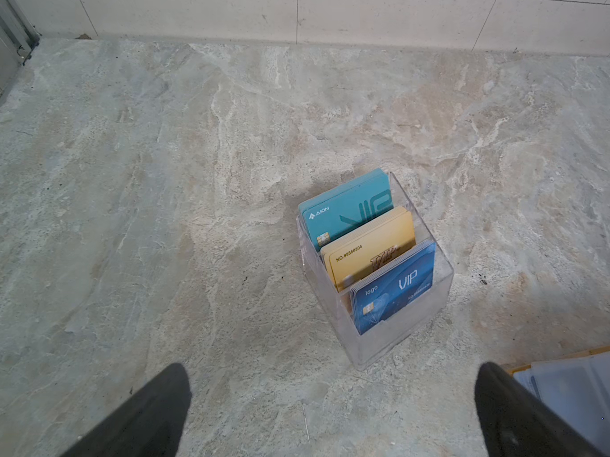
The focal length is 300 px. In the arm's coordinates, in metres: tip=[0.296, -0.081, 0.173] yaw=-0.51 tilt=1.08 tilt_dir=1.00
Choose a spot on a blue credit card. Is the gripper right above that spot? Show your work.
Blue credit card: at (379, 298)
Where the gripper would land: (303, 411)
Error right in the picture ≈ 0.058 m
Error up in the picture ≈ 0.073 m
Picture right, in the arm's axes = (cos(yaw), sin(yaw)) = (cos(-0.51), sin(-0.51)) = (0.873, -0.488)
Picture up, in the arm's axes = (-sin(yaw), cos(yaw)) = (0.488, 0.873)
Move = error right × picture right + error up × picture up = 0.058 × (0.873, -0.488) + 0.073 × (0.488, 0.873) = (0.086, 0.035) m
Target = tip + move = (0.296, -0.081) + (0.086, 0.035) = (0.382, -0.046) m
Distance to move = √(0.086² + 0.035²) = 0.093 m
Lined up (within 0.02 m)? 0.093 ≥ 0.02, so no
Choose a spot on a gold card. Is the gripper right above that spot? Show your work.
Gold card: at (379, 240)
Where the gripper would land: (303, 411)
Error right in the picture ≈ 0.057 m
Error up in the picture ≈ 0.112 m
Picture right, in the arm's axes = (cos(yaw), sin(yaw)) = (cos(-0.51), sin(-0.51)) = (0.873, -0.488)
Picture up, in the arm's axes = (-sin(yaw), cos(yaw)) = (0.488, 0.873)
Move = error right × picture right + error up × picture up = 0.057 × (0.873, -0.488) + 0.112 × (0.488, 0.873) = (0.104, 0.070) m
Target = tip + move = (0.296, -0.081) + (0.104, 0.070) = (0.400, -0.011) m
Distance to move = √(0.104² + 0.070²) = 0.125 m
Lined up (within 0.02 m)? 0.125 ≥ 0.02, so no
